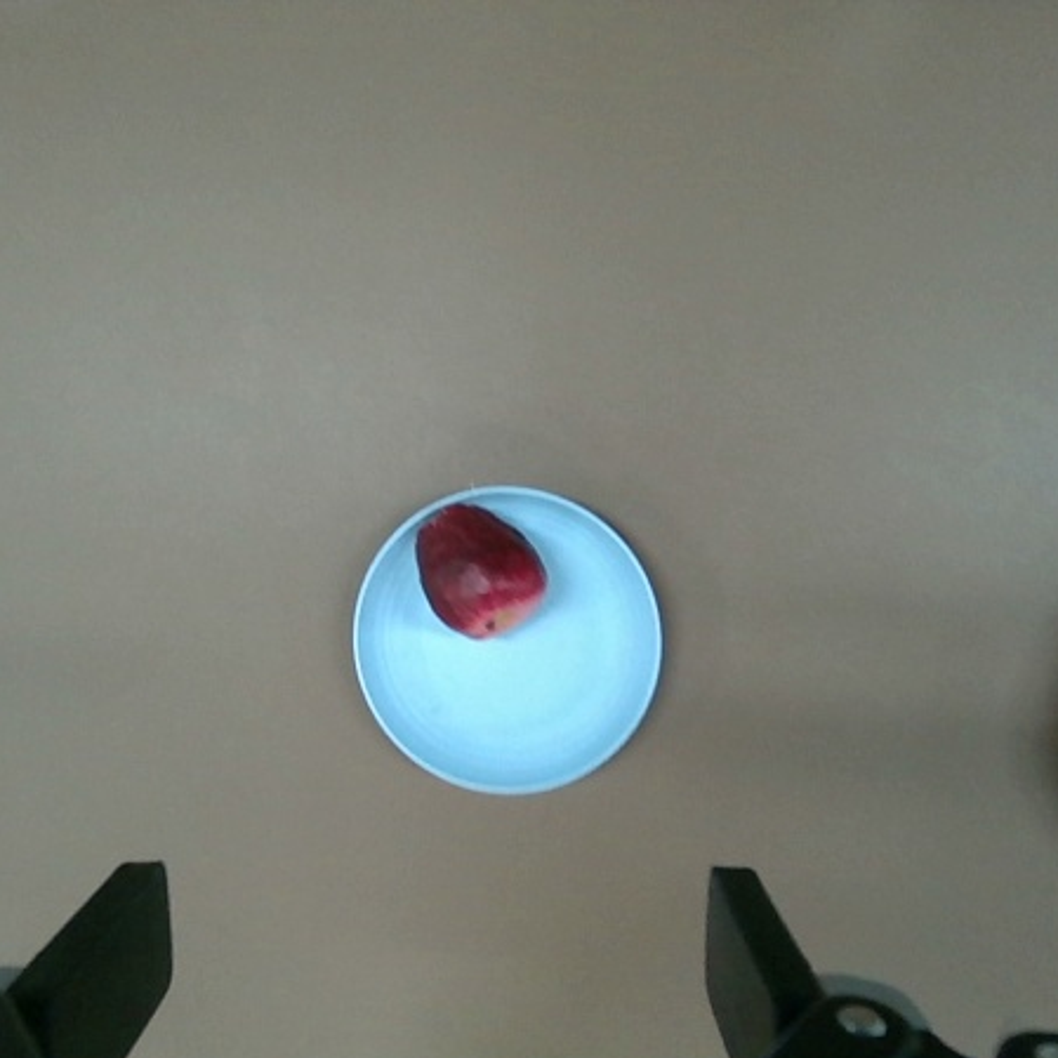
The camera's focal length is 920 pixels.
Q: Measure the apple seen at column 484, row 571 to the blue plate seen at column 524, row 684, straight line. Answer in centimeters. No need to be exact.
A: 11cm or so.
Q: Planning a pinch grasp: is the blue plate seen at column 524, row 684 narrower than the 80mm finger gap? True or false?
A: False.
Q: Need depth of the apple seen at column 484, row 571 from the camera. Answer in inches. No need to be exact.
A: About 21in from the camera.
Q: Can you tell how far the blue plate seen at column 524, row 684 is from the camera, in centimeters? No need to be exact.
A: Looks like 60cm.
